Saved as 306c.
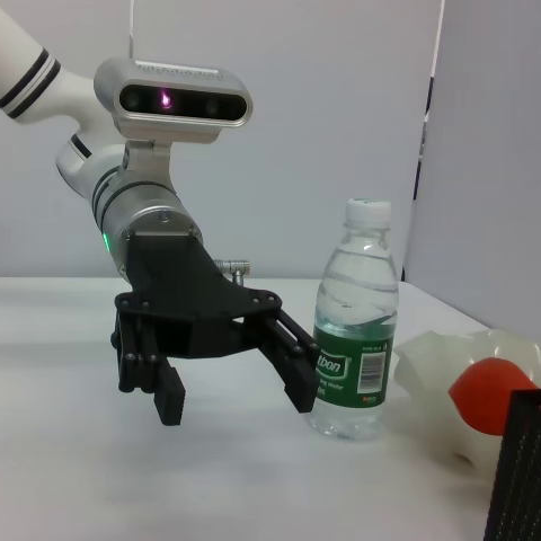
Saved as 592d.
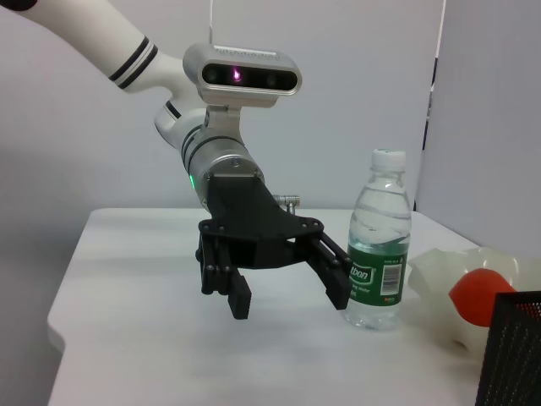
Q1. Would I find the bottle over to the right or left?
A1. right

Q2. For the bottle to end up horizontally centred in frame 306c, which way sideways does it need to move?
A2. left

